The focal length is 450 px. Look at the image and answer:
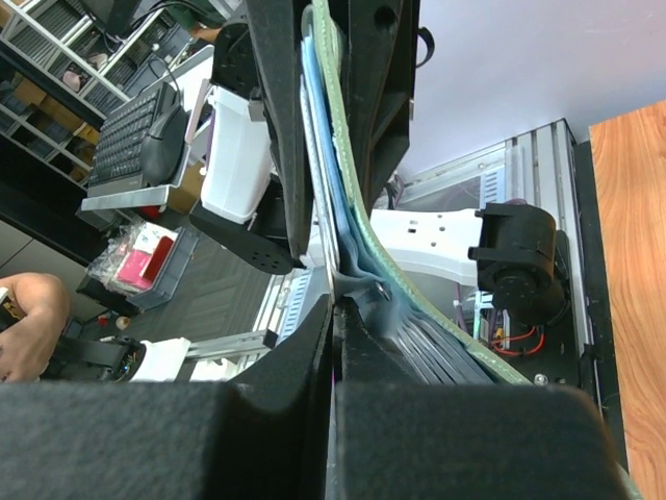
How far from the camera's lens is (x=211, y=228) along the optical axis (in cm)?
46.7

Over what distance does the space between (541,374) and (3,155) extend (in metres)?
4.601

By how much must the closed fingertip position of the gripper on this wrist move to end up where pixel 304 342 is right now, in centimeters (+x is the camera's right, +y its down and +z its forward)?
(-0.8, 0.2, -4.8)

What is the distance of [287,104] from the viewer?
15.4 centimetres

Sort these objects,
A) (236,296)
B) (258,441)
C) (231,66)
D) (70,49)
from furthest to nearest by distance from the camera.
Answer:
(70,49)
(236,296)
(231,66)
(258,441)

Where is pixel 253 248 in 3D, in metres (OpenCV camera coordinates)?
(-0.083, -0.002, 0.478)

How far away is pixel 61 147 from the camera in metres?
4.146

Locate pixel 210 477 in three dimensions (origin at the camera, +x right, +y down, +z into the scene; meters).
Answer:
(-0.009, 0.017, 0.033)

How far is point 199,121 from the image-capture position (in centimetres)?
51.6

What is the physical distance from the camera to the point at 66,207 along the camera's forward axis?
4045mm

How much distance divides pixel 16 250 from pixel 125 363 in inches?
139.11

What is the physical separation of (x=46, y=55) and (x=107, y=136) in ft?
12.573

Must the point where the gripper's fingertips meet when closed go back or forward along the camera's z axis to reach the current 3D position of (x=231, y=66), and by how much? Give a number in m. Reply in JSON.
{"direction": "forward", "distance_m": 0.147}

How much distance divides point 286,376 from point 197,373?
0.891 m

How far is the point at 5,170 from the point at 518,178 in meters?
4.378

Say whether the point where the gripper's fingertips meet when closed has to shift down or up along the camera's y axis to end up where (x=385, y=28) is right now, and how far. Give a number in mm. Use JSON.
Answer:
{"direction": "up", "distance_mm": 96}

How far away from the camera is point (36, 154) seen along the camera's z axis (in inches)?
160.23

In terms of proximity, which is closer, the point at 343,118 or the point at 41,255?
the point at 343,118

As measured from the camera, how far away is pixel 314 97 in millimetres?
137

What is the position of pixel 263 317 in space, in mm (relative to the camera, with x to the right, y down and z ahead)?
(-130, 128, 863)

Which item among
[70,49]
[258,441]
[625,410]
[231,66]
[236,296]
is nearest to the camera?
[258,441]

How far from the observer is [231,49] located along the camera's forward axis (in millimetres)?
286

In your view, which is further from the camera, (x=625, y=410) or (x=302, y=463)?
(x=625, y=410)

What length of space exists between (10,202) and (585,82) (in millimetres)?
4230

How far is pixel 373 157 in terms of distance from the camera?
0.598 feet

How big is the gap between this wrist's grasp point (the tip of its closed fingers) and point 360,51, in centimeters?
8.8

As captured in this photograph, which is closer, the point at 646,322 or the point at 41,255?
the point at 646,322
